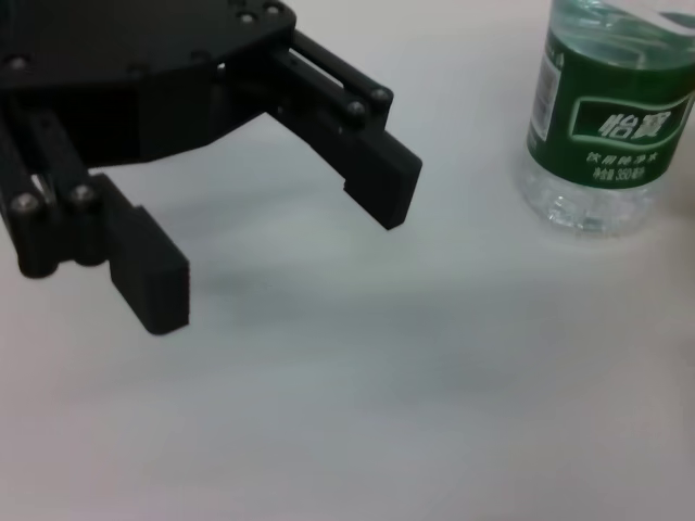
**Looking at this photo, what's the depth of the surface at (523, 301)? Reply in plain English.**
26.4 centimetres.

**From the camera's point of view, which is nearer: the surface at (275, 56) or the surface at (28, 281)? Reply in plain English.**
The closer one is the surface at (275, 56).

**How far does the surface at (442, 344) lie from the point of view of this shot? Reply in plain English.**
It's roughly 25.1 centimetres from the lens.

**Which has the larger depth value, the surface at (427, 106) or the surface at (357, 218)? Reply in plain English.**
Farther: the surface at (427, 106)

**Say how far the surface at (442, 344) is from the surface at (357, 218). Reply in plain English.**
About 7.8 centimetres, straight-line.

